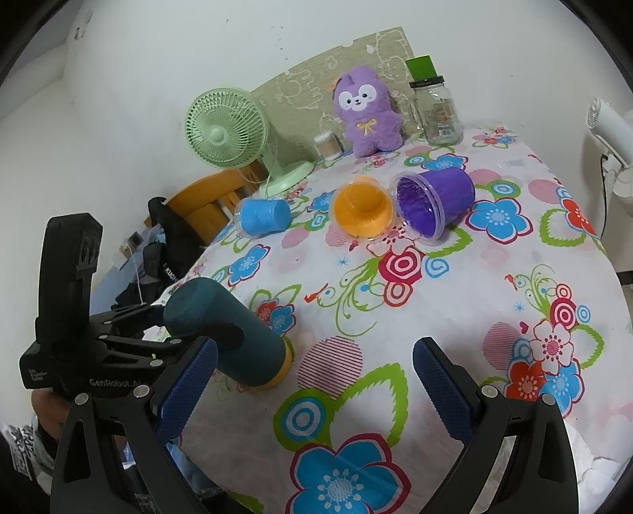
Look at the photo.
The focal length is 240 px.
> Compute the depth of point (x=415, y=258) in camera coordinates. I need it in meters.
0.230 meters from the camera.
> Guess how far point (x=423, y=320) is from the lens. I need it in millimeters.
The depth is 180 millimeters.
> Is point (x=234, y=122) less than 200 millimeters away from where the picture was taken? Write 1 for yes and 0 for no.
0
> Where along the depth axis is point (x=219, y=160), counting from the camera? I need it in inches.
The camera is 20.4 inches from point (x=219, y=160).
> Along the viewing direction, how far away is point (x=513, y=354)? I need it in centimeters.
The camera is 12.0 centimeters from point (x=513, y=354).
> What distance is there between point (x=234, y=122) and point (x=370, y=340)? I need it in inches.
About 20.0 inches, straight-line.
